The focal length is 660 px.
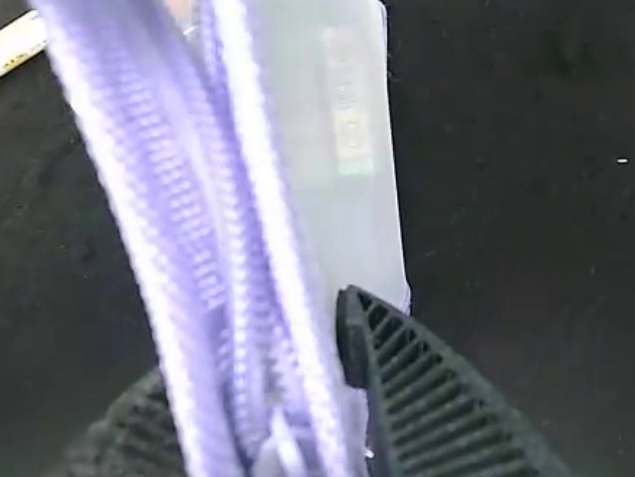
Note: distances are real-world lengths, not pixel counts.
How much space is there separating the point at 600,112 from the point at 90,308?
226 mm

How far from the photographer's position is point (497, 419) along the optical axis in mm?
95

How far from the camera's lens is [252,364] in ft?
0.331

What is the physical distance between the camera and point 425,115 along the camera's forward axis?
0.883ft

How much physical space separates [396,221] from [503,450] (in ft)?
0.595

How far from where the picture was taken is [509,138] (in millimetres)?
270

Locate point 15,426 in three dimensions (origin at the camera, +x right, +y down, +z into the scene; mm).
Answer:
(-123, 77, 279)

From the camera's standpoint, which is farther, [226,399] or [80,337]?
[80,337]

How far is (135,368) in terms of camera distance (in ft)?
0.909

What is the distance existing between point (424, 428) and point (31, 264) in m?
0.223

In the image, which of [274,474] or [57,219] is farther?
[57,219]

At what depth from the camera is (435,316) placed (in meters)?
0.275

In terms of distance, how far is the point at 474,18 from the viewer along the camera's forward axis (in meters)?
0.266

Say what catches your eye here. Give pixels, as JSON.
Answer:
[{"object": "lilac ribbed zipper", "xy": [176, 241]}]

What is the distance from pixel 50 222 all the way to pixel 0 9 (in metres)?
0.086

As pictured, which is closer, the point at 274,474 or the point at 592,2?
the point at 274,474

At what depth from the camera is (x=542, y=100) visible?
268 millimetres

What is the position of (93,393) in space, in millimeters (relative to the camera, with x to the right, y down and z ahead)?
(-91, 63, 278)
